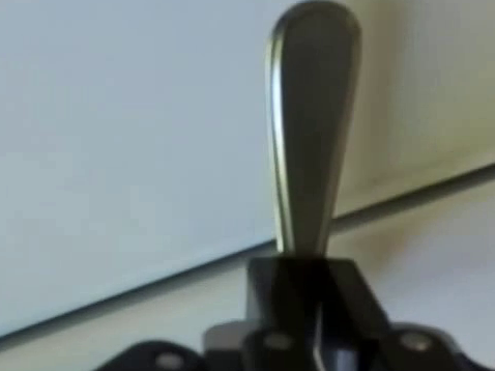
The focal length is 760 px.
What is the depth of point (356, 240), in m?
0.182
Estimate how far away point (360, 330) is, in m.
0.137
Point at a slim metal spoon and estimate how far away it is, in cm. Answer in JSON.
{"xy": [314, 38], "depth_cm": 15.8}
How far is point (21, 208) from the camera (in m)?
0.186
